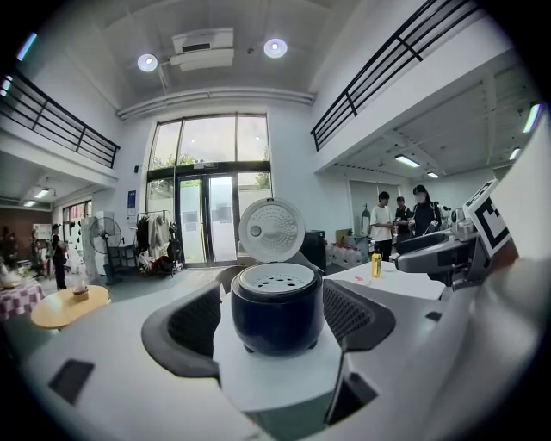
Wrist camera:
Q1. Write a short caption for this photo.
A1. Open rice cooker in a bright hall

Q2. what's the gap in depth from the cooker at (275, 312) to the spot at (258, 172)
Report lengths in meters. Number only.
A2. 3.69

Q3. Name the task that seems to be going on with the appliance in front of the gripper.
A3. Opening or closing a rice cooker

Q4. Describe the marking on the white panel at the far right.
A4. It has a bold black-and-white square marker that looks like a fiducial tag.

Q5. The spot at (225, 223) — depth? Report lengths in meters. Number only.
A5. 3.76

